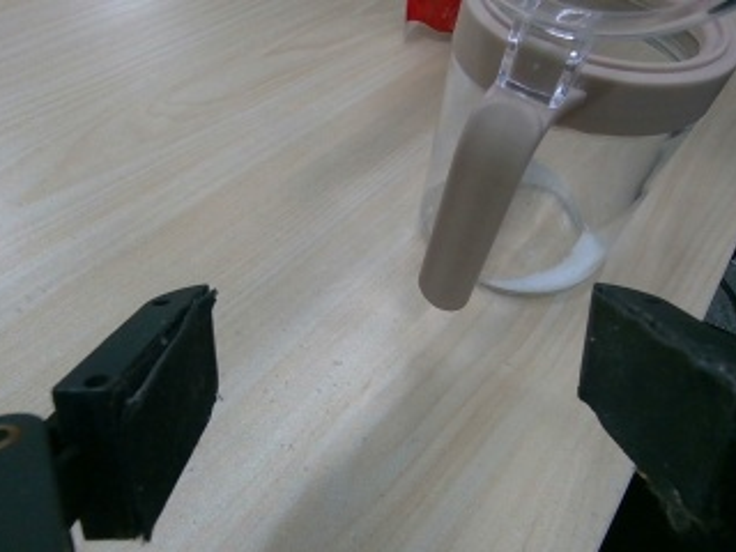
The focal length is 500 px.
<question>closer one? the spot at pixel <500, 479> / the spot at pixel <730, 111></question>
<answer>spot at pixel <500, 479></answer>
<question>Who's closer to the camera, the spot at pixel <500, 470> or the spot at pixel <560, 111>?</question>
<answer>spot at pixel <560, 111></answer>
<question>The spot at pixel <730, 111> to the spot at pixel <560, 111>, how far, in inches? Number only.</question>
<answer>10.0</answer>
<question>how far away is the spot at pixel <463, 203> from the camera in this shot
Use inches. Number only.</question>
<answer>5.2</answer>
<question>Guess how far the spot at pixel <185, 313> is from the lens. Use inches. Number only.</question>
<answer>3.4</answer>
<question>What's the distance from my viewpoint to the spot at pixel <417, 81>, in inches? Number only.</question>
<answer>11.4</answer>
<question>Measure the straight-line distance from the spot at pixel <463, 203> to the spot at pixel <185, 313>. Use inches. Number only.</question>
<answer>3.0</answer>
